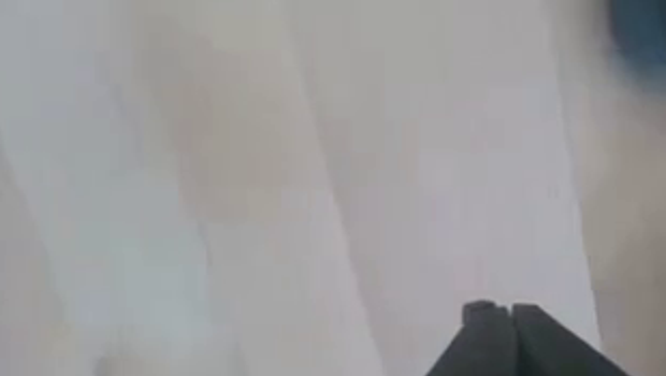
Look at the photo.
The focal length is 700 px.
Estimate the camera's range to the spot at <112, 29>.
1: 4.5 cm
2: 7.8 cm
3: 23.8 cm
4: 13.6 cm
3
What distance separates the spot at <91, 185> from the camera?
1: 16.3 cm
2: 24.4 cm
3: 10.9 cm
2
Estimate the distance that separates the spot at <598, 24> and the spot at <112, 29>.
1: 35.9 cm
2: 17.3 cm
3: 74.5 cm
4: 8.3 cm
2
